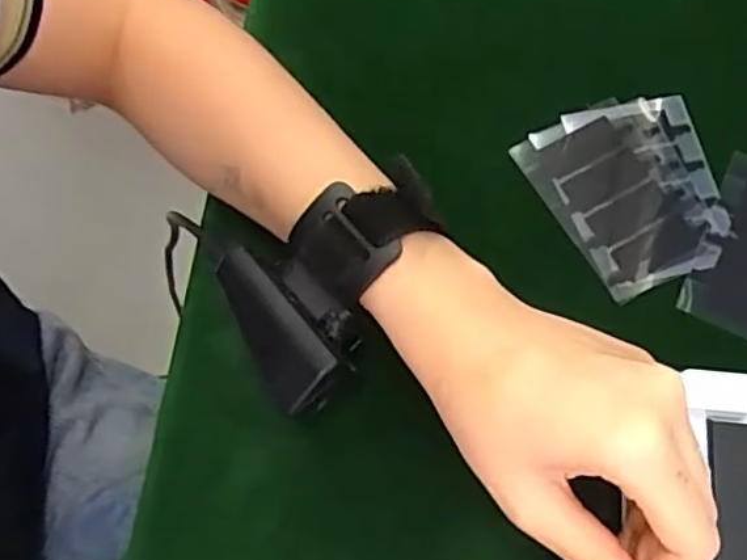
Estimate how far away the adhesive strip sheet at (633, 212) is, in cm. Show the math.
Edges: (579, 110), (650, 290)
Physical span ≈ 9.4 cm
Span in the image = √((650 − 579)² + (290 − 110)²) = 193 px
Focal length ≈ 730 px
Distance from the camera = focal length × physical span ÷ span in the image = 730 × 9.4 ÷ 193 = 35.6 cm
